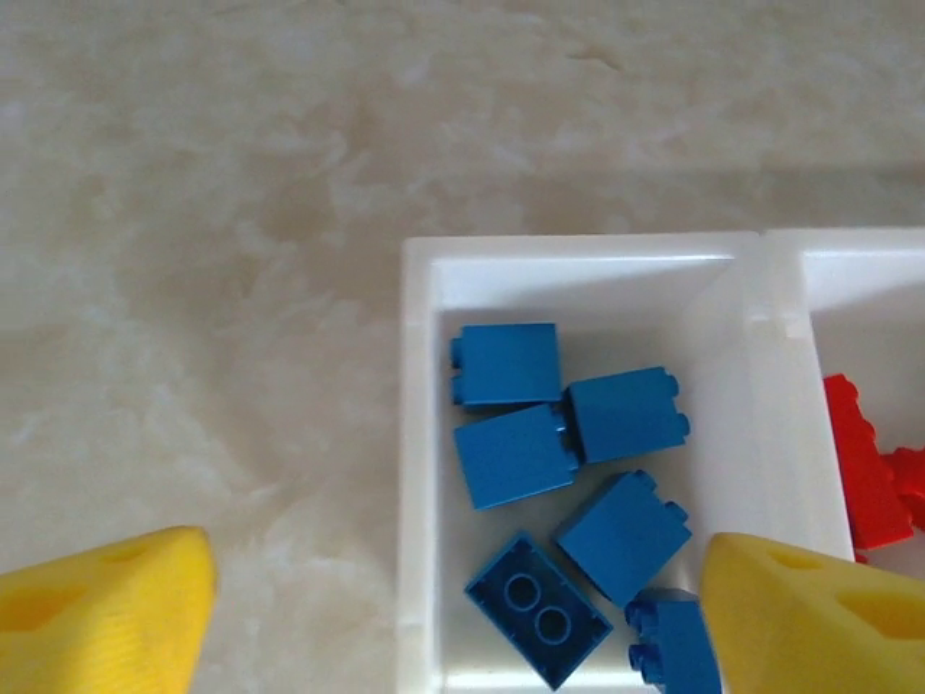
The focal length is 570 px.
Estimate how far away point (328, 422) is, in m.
0.257
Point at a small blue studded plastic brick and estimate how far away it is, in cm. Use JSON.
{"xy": [506, 362], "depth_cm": 22.6}
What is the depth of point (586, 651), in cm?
20.6
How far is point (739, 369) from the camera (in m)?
0.187
